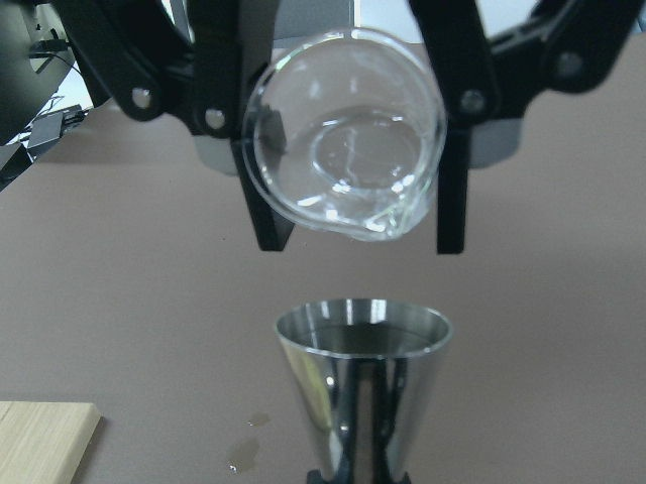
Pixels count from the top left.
Seen from the camera, the spot at pixel (101, 348) lies at a depth of 0.412m.
The distance from the jigger located at (362, 388) to the spot at pixel (130, 416) is 0.305m.
When the spot at pixel (470, 274) and the spot at pixel (373, 159) are compared by camera distance, the farther is the spot at pixel (470, 274).
The jigger located at (362, 388) appears at a camera distance of 0.111m.
The scene depth at the spot at pixel (416, 22) is 0.095m.
